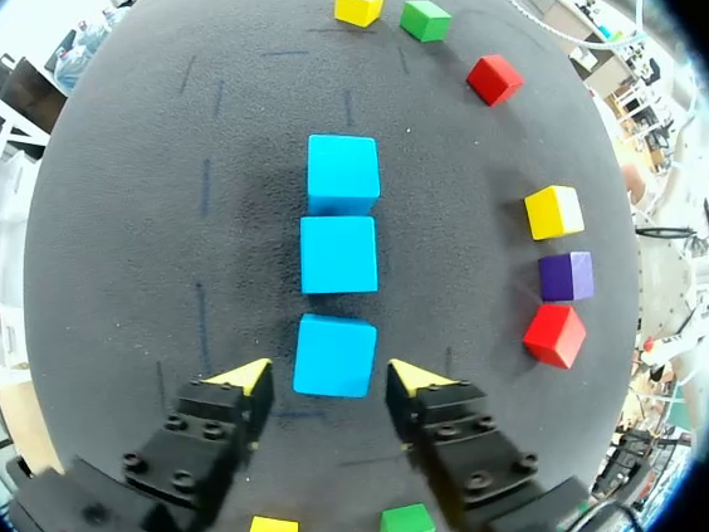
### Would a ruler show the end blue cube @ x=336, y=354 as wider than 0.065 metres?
No.

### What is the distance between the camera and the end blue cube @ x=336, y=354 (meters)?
0.10 metres.

